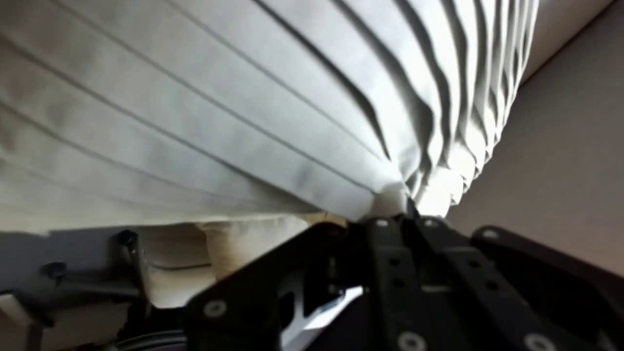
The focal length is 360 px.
<question>At what distance from the camera does the point at column 391, row 215 appear in centimeters? Use a full sentence.</question>
<answer>The point at column 391, row 215 appears at a camera distance of 14.1 cm.</answer>
<question>The point at column 399, row 235 to the point at column 583, row 224, how far in centimeters? Use a full sentence.</question>
<answer>The distance from the point at column 399, row 235 to the point at column 583, row 224 is 55.5 cm.</answer>
<question>What depth does the camera see the point at column 546, row 126 at in centimeters? Use a full sentence.</question>
<answer>The point at column 546, row 126 lies at roughly 54.5 cm from the camera.</answer>
<question>Taking depth into account, what's the distance between the point at column 552, row 211 and the point at column 572, row 269 in centimeters? Use a full sentence.</question>
<answer>Going straight from the point at column 552, row 211 to the point at column 572, row 269 covers 55.1 cm.</answer>
<question>Check whether the distance from the camera to the point at column 357, row 312 is below 4 cm. Yes or no?</question>
<answer>no</answer>
<question>Compared with the point at column 583, row 224, is the point at column 572, row 269 farther from the camera? Yes or no?</question>
<answer>no</answer>
<question>Of the point at column 552, row 211 and the point at column 399, row 235, which lies nearer to the camera? Use a full sentence.</question>
<answer>The point at column 552, row 211 and the point at column 399, row 235 differ in depth, and the closer of them is the point at column 399, row 235.</answer>
